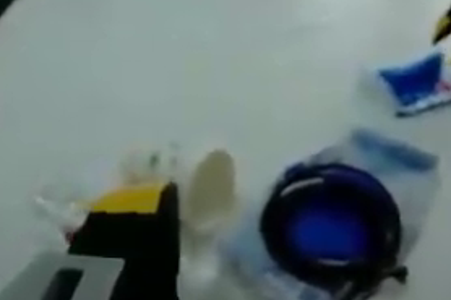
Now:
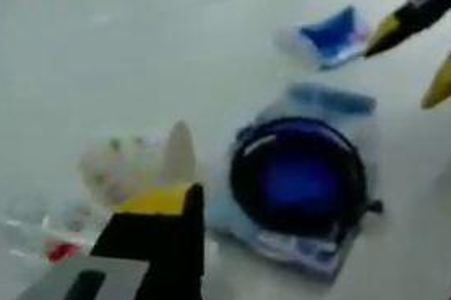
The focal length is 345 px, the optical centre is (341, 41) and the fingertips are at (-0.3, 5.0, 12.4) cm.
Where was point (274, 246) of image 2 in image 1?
[278, 288]
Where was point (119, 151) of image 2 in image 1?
[156, 164]
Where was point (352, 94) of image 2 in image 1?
[414, 149]
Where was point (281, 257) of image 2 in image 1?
out of view
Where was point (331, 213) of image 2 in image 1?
[350, 269]
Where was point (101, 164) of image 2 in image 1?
[138, 171]
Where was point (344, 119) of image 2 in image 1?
[397, 174]
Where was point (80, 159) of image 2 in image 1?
[119, 162]
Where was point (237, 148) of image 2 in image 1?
[279, 185]
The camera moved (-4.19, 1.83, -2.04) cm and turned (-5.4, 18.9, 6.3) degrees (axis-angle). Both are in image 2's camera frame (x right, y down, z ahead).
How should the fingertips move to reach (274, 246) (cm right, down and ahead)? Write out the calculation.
In image 1: (278, 288)
Lens distortion: large, but it has little effect on this depth
Without the rotation = (278, 288) rotated by (5.4, -18.9, -6.3) degrees = (186, 276)
Disparity in x = 186 − 274 = -88 px
Pixels from centre = 186 − 341 = -155 px
Depth = (focal length × move right − pixels from centre × move ahead) ÷ disparity = (345 × (-4.19) − (-155) × (-2.04)) ÷ (-88) = (-1445.55 − 316.2) ÷ (-88) = -1761.75 ÷ (-88) = 20.0 cm
Right of the camera ≈ -4.6 cm
Down from the camera ≈ 13.8 cm
Offset = (right, down, depth) − fingertips = (-4.6, 13.8, 20.0) − (-0.3, 5.0, 12.4) = (-4.3, 8.8, 7.6) cm
Is that point where the fingertips would close? no
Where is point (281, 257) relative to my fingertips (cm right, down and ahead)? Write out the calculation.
In image 1: out of view, so can't triangulate
Estimated depth ≈ 19.8 cm
Right of the camera ≈ -4.1 cm
Down from the camera ≈ 14.6 cm
Offset = (right, down, depth) − fingertips = (-4.1, 14.6, 19.8) − (-0.3, 5.0, 12.4) = (-3.8, 9.6, 7.4) cm
Is that point where the fingertips would close? no
